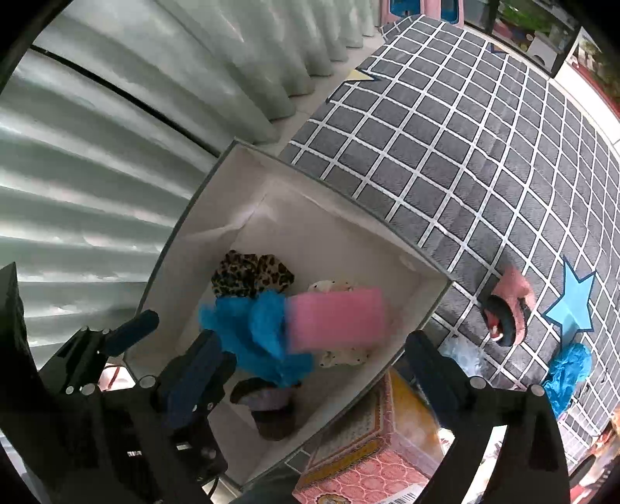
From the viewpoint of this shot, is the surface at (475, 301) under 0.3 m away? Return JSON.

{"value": true}

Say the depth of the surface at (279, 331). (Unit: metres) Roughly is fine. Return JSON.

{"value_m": 0.17}

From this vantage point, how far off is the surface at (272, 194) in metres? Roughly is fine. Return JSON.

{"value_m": 0.26}

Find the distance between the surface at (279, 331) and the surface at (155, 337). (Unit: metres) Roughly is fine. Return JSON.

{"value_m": 0.18}

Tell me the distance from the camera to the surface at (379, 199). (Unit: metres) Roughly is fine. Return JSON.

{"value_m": 0.23}

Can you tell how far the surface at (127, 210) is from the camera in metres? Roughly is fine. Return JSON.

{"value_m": 0.54}

